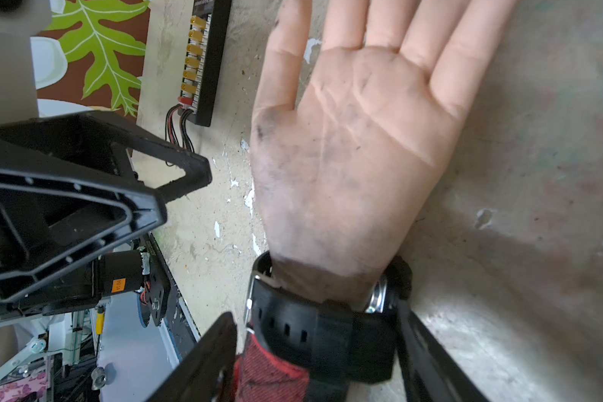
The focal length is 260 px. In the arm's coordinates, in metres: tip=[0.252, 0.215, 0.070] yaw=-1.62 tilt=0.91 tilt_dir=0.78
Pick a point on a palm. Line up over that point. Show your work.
Palm: pixel (352, 155)
Spot straight below the gripper: (315, 325)
Gap right in the image ≈ 0.010 m
Gap up in the image ≈ 0.060 m
Image right, in the arm's axes = (cos(yaw), sin(yaw)) = (cos(-1.62), sin(-1.62)) = (-0.049, -0.999)
Image up, in the arm's axes = (-sin(yaw), cos(yaw)) = (0.999, -0.049)
Move = gap right × image right + gap up × image up = 0.010 × (-0.049, -0.999) + 0.060 × (0.999, -0.049) = (0.059, -0.013) m
Target = tip + move = (0.252, 0.215) + (0.059, -0.013) = (0.311, 0.202) m
Length of the move = √(0.059² + (-0.013)²) = 0.060 m
Lined up to begin with (within 0.02 m)? 0.060 ≥ 0.02, so no
